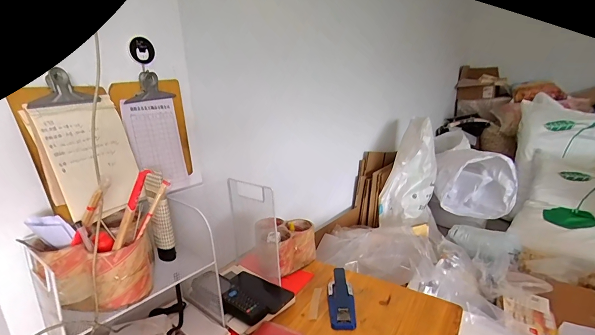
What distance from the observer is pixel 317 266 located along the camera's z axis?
802 millimetres

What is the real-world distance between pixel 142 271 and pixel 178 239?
0.533 ft

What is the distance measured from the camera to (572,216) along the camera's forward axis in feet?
4.95

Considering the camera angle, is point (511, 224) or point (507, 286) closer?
point (507, 286)

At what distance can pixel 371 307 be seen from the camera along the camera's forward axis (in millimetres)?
656

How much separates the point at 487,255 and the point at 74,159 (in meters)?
1.32

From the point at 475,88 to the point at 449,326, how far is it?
2154mm

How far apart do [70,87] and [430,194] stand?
154.6 cm

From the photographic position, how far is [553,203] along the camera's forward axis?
5.214 feet

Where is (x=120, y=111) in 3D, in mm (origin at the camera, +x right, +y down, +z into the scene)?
(-321, -101, 580)

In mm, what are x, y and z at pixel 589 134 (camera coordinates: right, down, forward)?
(1465, -164, 1605)

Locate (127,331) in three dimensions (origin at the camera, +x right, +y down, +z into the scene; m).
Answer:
(-0.294, 0.284, 0.553)

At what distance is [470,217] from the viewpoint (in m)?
1.72

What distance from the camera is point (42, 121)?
1.511ft

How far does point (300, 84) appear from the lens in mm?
1622

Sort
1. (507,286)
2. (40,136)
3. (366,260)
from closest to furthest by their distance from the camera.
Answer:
(40,136) < (366,260) < (507,286)

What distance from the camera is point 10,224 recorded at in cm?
47.7

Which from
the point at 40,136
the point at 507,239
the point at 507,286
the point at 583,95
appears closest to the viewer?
the point at 40,136

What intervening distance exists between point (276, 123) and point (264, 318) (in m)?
1.44

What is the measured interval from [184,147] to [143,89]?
0.14m

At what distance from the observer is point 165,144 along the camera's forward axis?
64.3cm

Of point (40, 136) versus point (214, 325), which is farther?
point (214, 325)

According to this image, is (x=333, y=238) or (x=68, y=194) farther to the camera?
(x=333, y=238)
